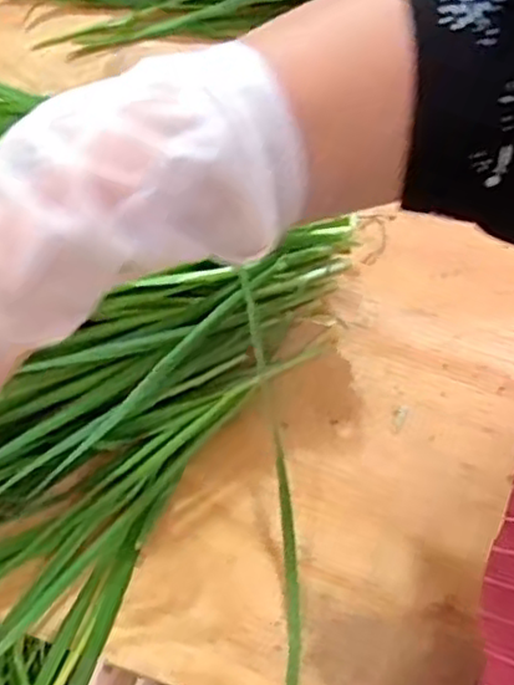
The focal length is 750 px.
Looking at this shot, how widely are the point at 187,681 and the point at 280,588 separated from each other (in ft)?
0.197

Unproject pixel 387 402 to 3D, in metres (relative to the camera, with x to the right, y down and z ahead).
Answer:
(0.073, 0.032, 0.416)

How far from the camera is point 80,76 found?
19.25 inches

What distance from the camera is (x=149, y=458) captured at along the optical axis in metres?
0.397

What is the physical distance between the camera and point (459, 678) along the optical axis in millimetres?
378

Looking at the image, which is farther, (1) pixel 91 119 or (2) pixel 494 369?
(2) pixel 494 369

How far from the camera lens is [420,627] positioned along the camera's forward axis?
386 millimetres

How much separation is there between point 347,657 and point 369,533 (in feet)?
0.188

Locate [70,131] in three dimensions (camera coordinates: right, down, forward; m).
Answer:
(-0.040, -0.046, 0.162)

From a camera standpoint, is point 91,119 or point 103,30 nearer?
point 91,119

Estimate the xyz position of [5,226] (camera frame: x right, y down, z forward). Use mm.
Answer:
(-49, -23, 151)

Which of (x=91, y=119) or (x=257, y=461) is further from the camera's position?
(x=257, y=461)

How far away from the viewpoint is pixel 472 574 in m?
0.389

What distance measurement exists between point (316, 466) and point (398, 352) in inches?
3.07

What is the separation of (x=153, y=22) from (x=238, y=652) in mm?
378

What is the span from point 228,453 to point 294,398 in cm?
4.5

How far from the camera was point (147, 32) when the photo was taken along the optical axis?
484 mm

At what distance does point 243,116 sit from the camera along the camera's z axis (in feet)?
0.566

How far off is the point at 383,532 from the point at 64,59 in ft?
1.175

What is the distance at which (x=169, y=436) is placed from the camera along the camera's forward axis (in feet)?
1.295

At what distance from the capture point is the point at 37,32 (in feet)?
1.630

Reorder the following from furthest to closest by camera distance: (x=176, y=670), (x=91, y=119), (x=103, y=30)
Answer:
(x=103, y=30) > (x=176, y=670) > (x=91, y=119)

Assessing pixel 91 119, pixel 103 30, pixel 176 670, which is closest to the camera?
pixel 91 119
